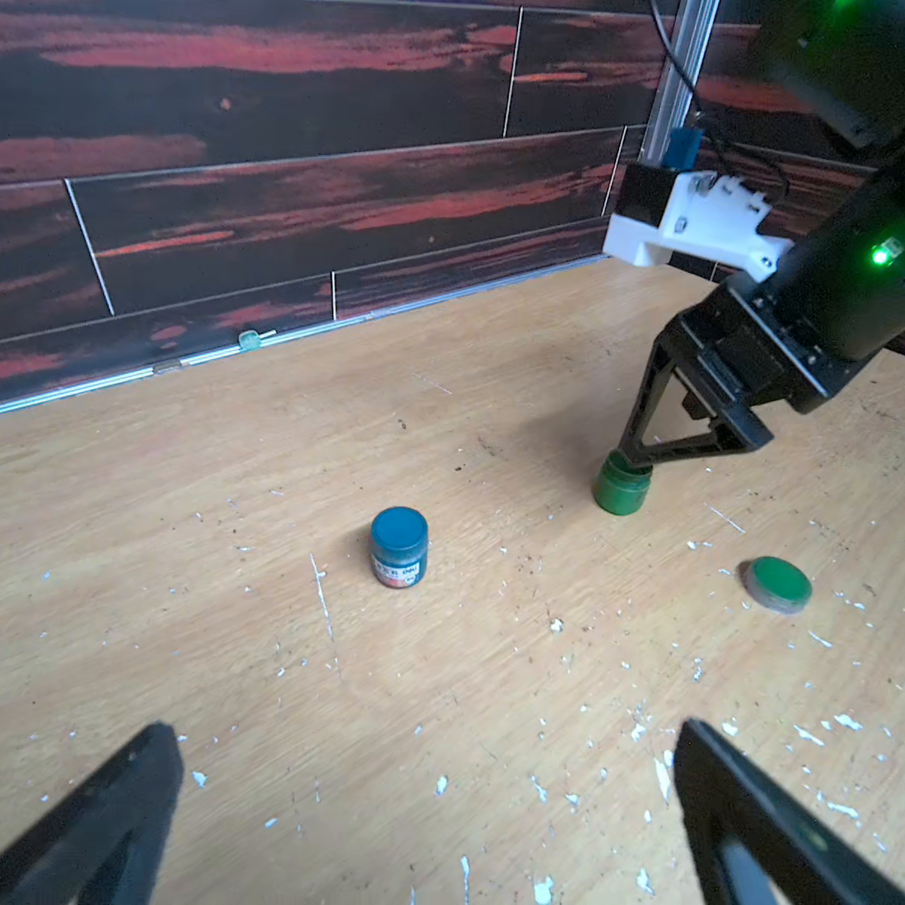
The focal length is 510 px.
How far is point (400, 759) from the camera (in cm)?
23.4
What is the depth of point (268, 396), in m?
0.45
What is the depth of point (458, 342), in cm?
54.2
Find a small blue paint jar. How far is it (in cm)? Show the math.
Position in the image: (400, 526)
Endpoints: (370, 547), (427, 547)
Apparent span = 427 - 370 = 57 px
Physical span ~ 3.2 cm
Depth = focal length * physical span / apparent span = 510 * 3.2 / 57 = 28.6 cm
